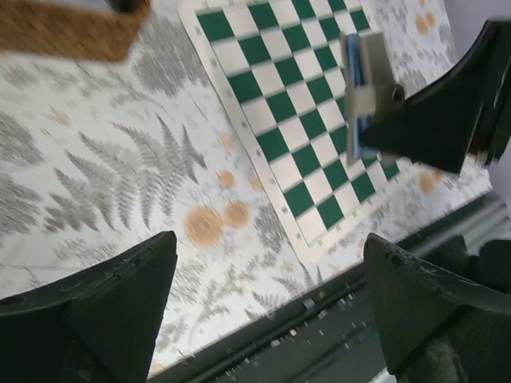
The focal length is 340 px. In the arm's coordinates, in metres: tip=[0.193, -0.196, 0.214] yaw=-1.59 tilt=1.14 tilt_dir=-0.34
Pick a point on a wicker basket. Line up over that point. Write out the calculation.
Wicker basket: pixel (27, 25)
Going straight down, the gripper lands at: (143, 246)
Gap right in the picture ≈ -0.103 m
Gap up in the picture ≈ 0.155 m
Picture right, in the arm's axes = (cos(yaw), sin(yaw)) = (cos(-1.59), sin(-1.59)) = (-0.019, -1.000)
Picture up, in the arm's axes = (-sin(yaw), cos(yaw)) = (1.000, -0.019)
Move = gap right * picture right + gap up * picture up = -0.103 * (-0.019, -1.000) + 0.155 * (1.000, -0.019) = (0.157, 0.100) m
Goal = tip + move = (0.193, -0.196) + (0.157, 0.100) = (0.350, -0.096) m
Length of the move = sqrt(0.157^2 + 0.100^2) = 0.186 m
Lined up before moving (within 0.02 m)? 0.186 >= 0.02, so no
